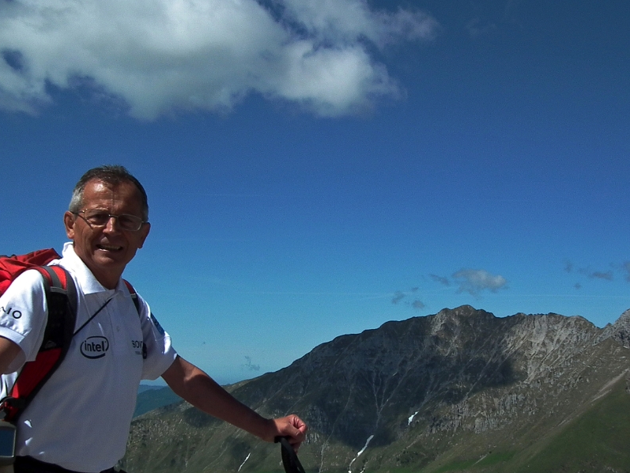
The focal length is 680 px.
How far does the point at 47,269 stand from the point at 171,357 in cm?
175

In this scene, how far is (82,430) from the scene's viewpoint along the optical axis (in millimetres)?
5480

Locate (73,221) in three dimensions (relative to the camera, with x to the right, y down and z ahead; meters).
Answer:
(-2.21, -0.12, 6.43)

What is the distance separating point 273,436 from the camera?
7194mm

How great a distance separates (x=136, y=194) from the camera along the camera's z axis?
21.0 feet

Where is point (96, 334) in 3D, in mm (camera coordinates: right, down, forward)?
(-1802, 822, 5719)

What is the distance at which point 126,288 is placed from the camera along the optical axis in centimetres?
663

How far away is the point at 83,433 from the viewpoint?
549 centimetres

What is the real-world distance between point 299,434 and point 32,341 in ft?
10.7

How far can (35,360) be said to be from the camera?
17.5ft

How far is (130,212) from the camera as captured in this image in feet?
20.7

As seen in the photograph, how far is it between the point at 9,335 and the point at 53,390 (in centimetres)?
60

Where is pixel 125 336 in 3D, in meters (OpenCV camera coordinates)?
(-1.66, 0.88, 6.03)

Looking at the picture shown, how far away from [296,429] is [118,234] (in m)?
2.88

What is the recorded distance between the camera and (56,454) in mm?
5391

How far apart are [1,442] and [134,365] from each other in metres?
1.20

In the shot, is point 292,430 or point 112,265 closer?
point 112,265

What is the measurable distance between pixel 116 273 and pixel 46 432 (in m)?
1.52

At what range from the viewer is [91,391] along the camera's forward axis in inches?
217
